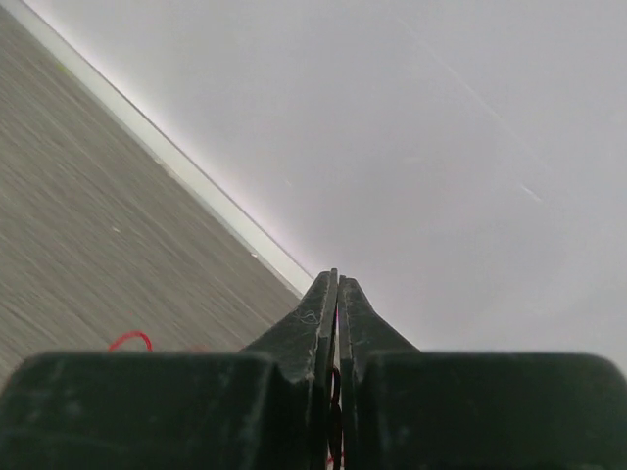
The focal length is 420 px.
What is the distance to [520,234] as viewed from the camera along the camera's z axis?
0.882 ft

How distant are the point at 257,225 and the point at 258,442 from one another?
1.264ft

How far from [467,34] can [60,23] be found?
1.294 ft

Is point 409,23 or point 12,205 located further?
point 12,205

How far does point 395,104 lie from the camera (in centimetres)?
26.9

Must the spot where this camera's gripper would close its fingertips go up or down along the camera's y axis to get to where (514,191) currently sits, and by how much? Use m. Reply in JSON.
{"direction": "up", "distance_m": 0.044}

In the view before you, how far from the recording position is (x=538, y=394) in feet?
0.103

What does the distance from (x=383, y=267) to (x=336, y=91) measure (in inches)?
6.01

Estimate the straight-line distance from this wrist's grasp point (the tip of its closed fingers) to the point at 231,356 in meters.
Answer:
0.115

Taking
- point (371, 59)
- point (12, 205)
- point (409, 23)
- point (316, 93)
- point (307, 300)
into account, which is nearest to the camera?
point (307, 300)

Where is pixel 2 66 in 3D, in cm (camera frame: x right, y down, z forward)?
(-26.6, -14.5, 38.1)

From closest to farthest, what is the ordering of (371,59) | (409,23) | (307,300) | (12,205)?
(307,300) → (409,23) → (371,59) → (12,205)

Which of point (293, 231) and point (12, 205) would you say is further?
point (293, 231)

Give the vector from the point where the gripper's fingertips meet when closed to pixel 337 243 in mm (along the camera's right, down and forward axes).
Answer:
(14, -10, 229)

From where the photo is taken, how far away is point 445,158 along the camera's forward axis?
0.269m

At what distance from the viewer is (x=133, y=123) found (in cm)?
41.0

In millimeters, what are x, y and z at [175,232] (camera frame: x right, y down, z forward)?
(-119, -2, 377)

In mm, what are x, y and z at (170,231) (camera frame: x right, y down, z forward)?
(-122, -3, 376)

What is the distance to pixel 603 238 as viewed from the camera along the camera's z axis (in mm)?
238

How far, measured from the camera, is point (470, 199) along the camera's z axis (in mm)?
276

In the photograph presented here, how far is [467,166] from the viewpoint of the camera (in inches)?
10.39

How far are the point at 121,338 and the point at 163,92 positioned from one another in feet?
0.723

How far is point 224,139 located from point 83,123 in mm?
124

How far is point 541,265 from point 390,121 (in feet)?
0.458

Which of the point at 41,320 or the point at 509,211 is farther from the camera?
the point at 41,320

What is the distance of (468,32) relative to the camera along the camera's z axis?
22.0 centimetres

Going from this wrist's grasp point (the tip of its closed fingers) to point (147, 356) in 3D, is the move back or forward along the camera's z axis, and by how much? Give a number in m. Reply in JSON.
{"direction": "back", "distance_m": 0.114}
